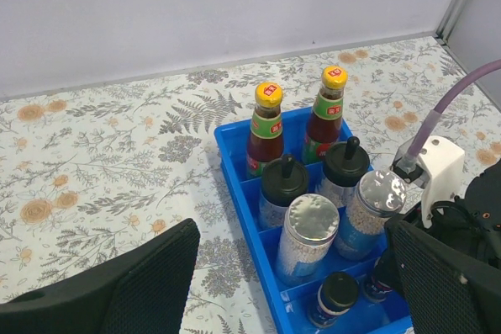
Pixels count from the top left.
1. Is the blue tray @ [368, 320] nearer to the camera than the silver-lidded jar @ [312, 219], or the other way round? Use a full sentence.
Between the silver-lidded jar @ [312, 219] and the blue tray @ [368, 320], the lens is nearest to the silver-lidded jar.
2. In this picture, how far from the camera is the small black-capped jar @ [284, 175]? Use a full sentence.
In this image, the depth of the small black-capped jar @ [284, 175] is roughly 44.9 cm.
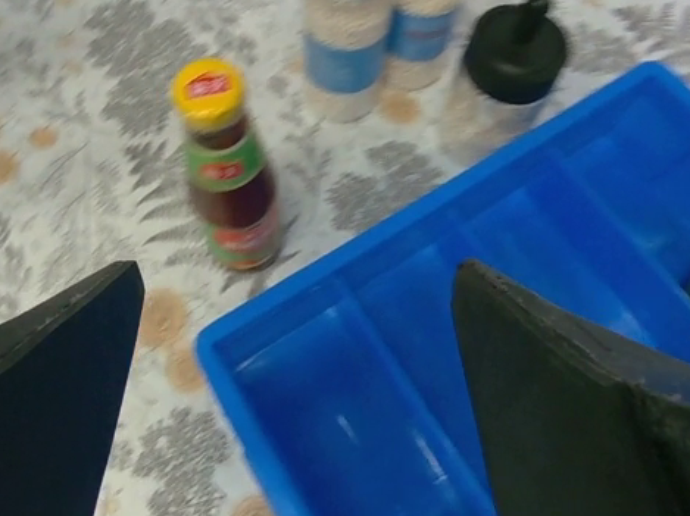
3. Is the black cap @ [518, 43] nearer to the camera than the blue tray, or the other way round? Use a full sentence.
Between the blue tray and the black cap @ [518, 43], the lens is nearest to the black cap.
4. In this picture, how far from the camera is the green label @ [224, 171]? Use a full sentence.
In this image, the depth of the green label @ [224, 171] is roughly 31.6 cm.
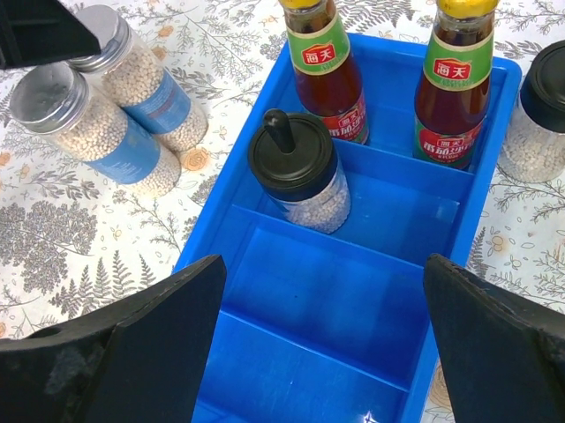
5. In this picture, how far from the camera is the silver-lidded jar @ [62, 109]? Use a full sentence.
In this image, the depth of the silver-lidded jar @ [62, 109] is roughly 28.1 cm.
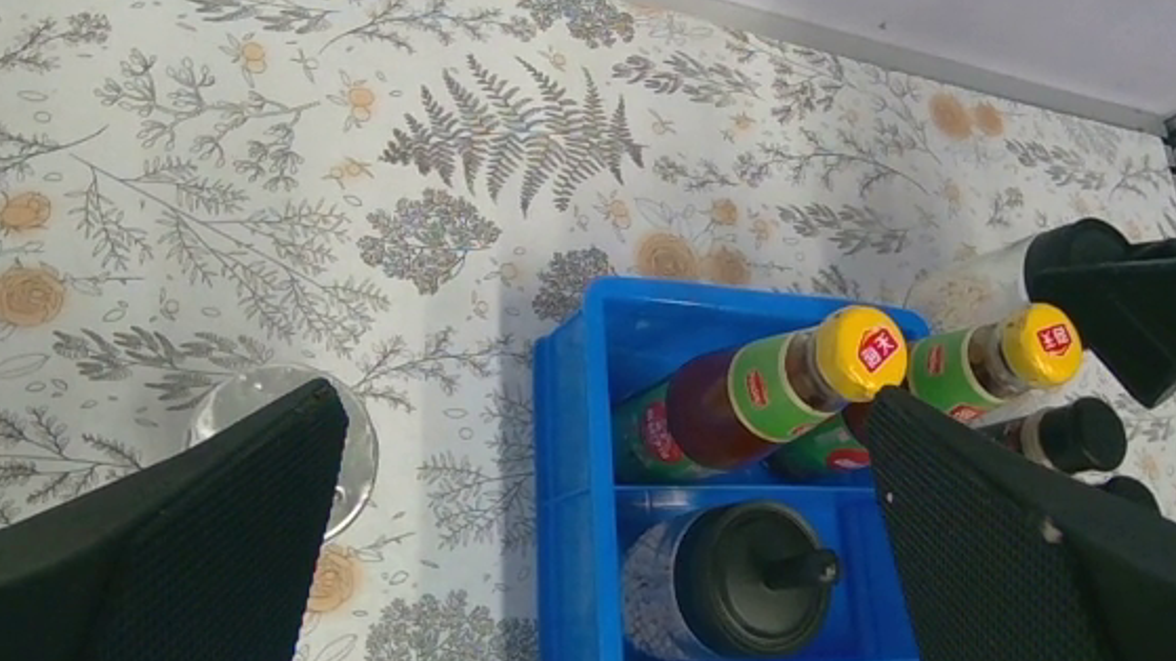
6. In this picture, how far from the camera is the black cap @ [756, 571]? Use a full sentence.
In this image, the depth of the black cap @ [756, 571] is roughly 35.4 cm.
